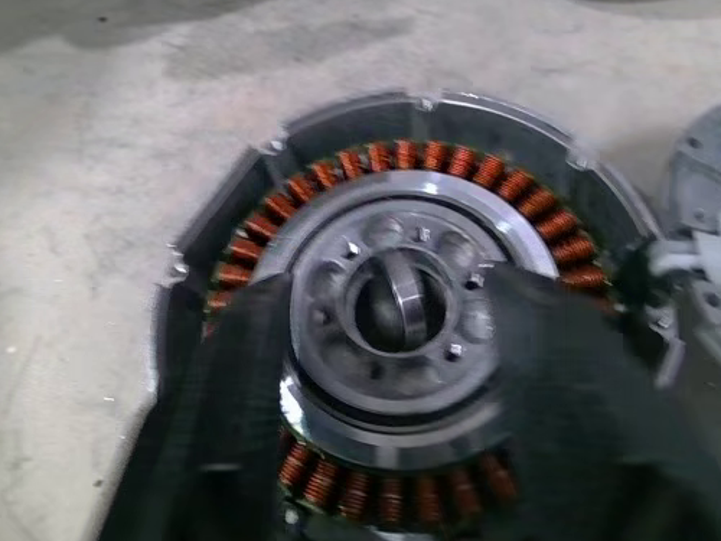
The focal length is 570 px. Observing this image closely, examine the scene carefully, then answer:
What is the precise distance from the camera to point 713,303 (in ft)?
0.318

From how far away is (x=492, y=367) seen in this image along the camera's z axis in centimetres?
10.4

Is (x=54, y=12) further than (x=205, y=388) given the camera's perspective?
Yes

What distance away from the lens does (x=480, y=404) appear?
0.337 ft

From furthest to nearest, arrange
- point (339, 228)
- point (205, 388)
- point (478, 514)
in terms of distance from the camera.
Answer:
point (339, 228)
point (478, 514)
point (205, 388)

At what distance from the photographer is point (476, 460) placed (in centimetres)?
10.0

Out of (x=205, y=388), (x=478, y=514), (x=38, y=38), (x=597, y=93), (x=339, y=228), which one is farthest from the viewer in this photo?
(x=38, y=38)

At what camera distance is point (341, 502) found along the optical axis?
0.102m

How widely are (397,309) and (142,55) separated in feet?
0.460

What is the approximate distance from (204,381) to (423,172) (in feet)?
0.232

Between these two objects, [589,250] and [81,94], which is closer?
[589,250]

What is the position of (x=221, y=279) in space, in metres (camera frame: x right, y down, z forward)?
(-0.030, 0.002, 0.121)

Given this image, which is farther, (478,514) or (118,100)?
(118,100)

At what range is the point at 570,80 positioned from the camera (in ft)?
0.532

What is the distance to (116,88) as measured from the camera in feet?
0.609

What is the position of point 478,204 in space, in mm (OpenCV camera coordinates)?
(24, -14, 117)

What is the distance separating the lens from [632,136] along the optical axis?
152 mm

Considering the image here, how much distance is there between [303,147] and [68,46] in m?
0.127

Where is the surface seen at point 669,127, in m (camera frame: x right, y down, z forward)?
(0.082, -0.038, 0.152)

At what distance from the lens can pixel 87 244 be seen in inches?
6.36

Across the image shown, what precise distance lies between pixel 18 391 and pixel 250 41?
0.422 ft

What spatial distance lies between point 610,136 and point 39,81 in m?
0.187

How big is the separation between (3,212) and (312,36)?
11.3 cm
